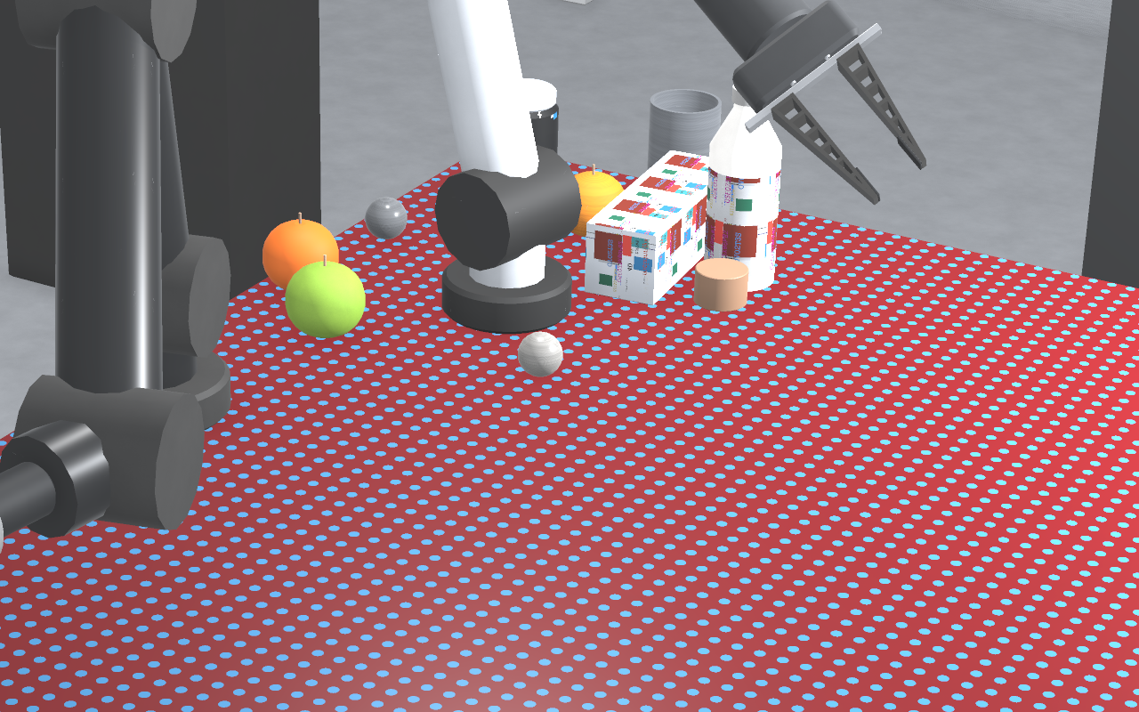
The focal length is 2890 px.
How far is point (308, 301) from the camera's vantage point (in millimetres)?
2490

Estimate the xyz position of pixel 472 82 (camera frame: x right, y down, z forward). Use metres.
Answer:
(-0.084, -0.236, 2.493)

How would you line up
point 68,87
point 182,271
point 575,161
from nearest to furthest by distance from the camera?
point 68,87, point 182,271, point 575,161

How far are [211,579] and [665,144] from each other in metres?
0.82

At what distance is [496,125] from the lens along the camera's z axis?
2502 mm

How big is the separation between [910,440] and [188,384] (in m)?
0.59

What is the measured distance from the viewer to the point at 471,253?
2.53 meters

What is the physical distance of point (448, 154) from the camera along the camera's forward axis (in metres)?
4.77

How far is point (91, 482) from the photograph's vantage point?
199.4 centimetres

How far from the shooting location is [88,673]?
6.606 ft

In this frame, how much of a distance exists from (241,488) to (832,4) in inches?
23.67

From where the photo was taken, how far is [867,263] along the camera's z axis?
8.896 ft

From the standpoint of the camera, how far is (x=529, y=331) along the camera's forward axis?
2.55 metres

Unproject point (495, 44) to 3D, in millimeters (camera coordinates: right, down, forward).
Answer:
(-64, -268, 2489)

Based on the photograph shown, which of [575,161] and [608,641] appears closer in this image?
[608,641]

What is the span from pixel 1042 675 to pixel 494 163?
2.387 ft

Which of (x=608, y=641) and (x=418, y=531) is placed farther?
(x=418, y=531)
